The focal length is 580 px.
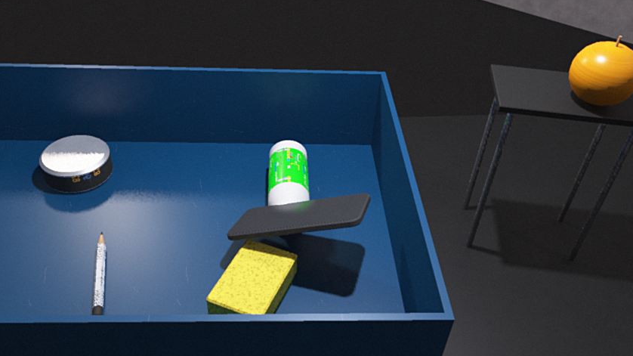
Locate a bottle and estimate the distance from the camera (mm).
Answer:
(288,176), 697 mm

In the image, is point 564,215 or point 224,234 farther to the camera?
point 564,215

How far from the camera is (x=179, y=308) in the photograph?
60.1 cm

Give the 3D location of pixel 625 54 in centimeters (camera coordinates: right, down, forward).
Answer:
(28.5, -11.4, 53.5)

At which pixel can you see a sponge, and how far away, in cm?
(254, 281), 59.0 cm

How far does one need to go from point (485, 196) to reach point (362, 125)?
0.770 ft

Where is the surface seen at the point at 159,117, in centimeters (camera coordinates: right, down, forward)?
(-21.6, -8.3, 79.3)

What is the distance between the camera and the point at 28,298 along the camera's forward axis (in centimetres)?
60.0

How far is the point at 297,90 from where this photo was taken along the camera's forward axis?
776mm

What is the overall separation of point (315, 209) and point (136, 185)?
0.856ft

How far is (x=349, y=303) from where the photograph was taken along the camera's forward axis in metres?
0.618

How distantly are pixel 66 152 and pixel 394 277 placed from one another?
441mm

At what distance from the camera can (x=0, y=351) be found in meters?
0.463

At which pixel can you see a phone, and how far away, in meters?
(301, 217), 0.619 meters

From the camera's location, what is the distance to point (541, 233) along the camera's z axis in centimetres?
72.1

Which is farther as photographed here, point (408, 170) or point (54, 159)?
point (54, 159)

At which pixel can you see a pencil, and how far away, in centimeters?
(99, 277), 61.4 centimeters

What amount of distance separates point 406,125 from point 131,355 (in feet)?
1.822

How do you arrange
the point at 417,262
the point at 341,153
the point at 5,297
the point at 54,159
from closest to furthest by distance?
the point at 417,262 < the point at 5,297 < the point at 54,159 < the point at 341,153

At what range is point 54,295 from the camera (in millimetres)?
605

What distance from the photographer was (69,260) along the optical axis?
2.110ft
